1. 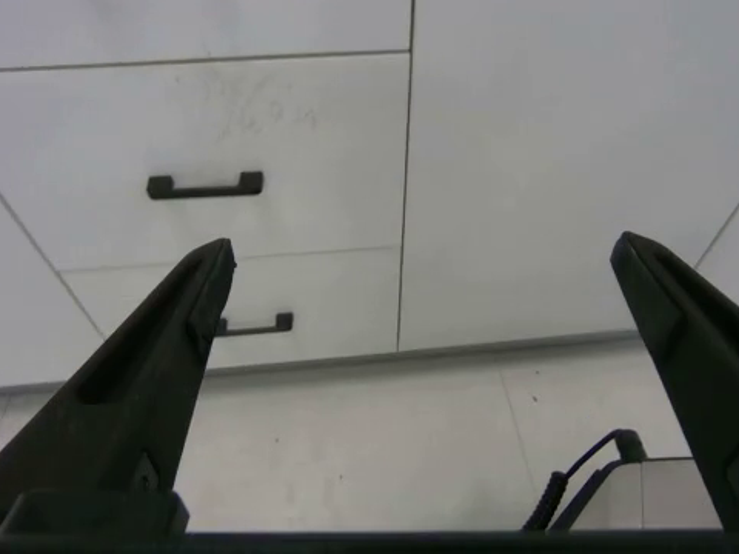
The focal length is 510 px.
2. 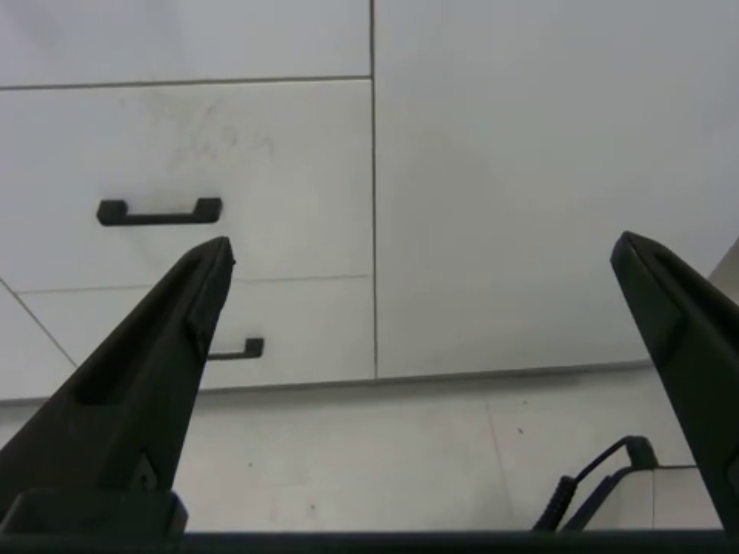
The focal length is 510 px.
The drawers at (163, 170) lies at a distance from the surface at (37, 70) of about 4.1 inches.
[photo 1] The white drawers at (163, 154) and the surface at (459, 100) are 10.2 inches apart.
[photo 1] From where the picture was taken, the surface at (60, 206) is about 19.0 inches away.
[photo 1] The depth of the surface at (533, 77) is 16.5 inches.
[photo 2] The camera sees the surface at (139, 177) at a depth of 16.8 inches.
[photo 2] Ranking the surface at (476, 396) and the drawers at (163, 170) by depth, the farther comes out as the surface at (476, 396).
